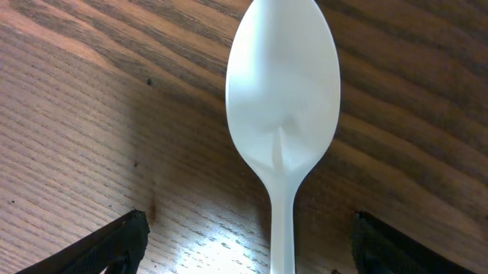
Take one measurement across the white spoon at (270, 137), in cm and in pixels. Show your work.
Physical size ≈ 3.5 cm
Edges: (232, 137), (332, 137)
Apparent size = 332 − 232 = 100 px
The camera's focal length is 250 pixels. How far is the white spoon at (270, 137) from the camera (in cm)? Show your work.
Distance = focal length × physical size / apparent size = 250 × 3.5 / 100 = 8.8 cm
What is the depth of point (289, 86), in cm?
8.5
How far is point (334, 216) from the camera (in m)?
0.097
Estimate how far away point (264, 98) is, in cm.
8.5
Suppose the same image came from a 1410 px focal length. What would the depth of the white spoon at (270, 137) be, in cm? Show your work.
Distance = focal length × physical size / apparent size = 1410 × 3.5 / 100 = 49.4 cm
